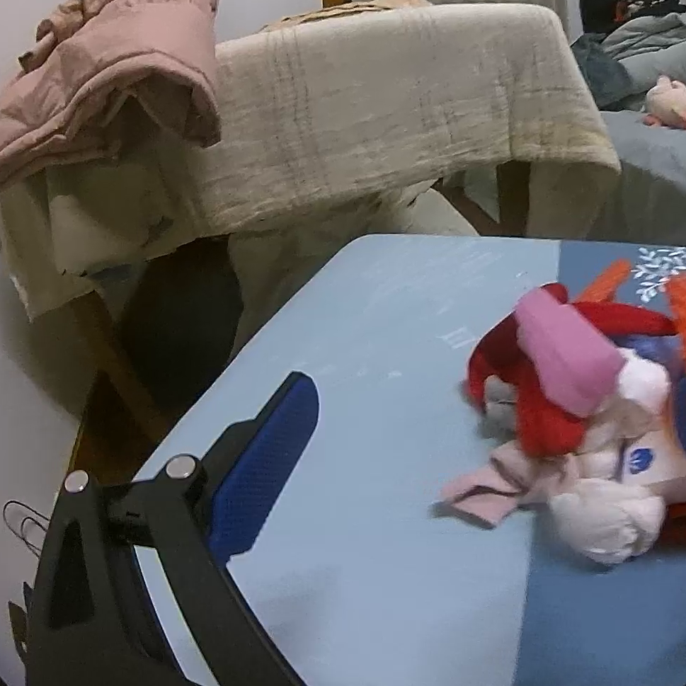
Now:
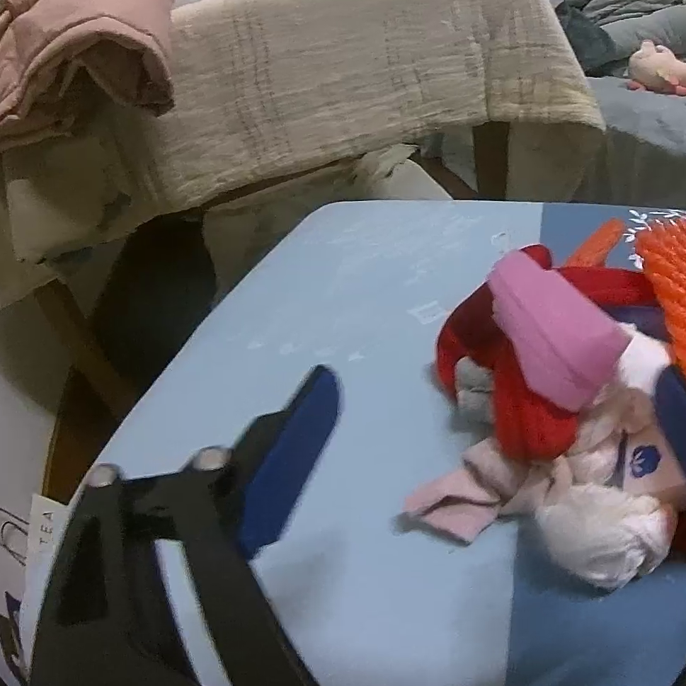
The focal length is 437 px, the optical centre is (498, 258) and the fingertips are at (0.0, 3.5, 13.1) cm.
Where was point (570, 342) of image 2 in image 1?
[579, 362]
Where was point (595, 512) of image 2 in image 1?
[596, 497]
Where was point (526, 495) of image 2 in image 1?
[541, 486]
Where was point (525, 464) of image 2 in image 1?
[541, 460]
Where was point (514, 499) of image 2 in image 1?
[532, 490]
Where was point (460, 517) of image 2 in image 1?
[487, 505]
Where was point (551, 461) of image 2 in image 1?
[563, 458]
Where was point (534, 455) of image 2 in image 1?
[549, 453]
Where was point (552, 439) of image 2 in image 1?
[564, 440]
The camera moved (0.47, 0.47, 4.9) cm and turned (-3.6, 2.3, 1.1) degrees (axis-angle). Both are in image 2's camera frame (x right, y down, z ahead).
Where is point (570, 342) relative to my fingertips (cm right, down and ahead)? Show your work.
Match in image 1: (579, 362)
Lens distortion: too large to triangulate
Estimated depth ≈ 17.0 cm
Right of the camera = (x - centre x) · depth / focal length = (570 - 498) · 17.0 / 437 = 2.8 cm
Down from the camera = (y - centre y) · depth / focal length = (342 - 258) · 17.0 / 437 = 3.3 cm
Offset = (right, down, depth) - fingertips = (2.8, 3.3, 17.0) - (0.0, 3.5, 13.1) = (2.8, -0.2, 3.9) cm
Between the fingers? no
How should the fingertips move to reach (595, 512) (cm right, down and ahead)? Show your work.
Match in image 1: (596, 497)
Lens distortion: large, but it has little effect on this depth
With the camera's turn undone = (596, 497) rotated by (3.6, -2.3, -1.1) degrees = (579, 459)
Parallax in y = 459 - 512 = -53 px
Pixels from centre = 459 - 258 = 201 px
Depth = (focal length · move down - pixels from centre · move ahead) / parallax = (437 · 0.47 - 201 · 4.9) / (-53) = (205.39 - 984.9) / (-53) = -779.51 / (-53) = 14.7 cm
Right of the camera ≈ 3.8 cm
Down from the camera ≈ 9.9 cm
Offset = (right, down, depth) - fingertips = (3.8, 9.9, 14.7) - (0.0, 3.5, 13.1) = (3.8, 6.4, 1.6) cm
Between the fingers? no
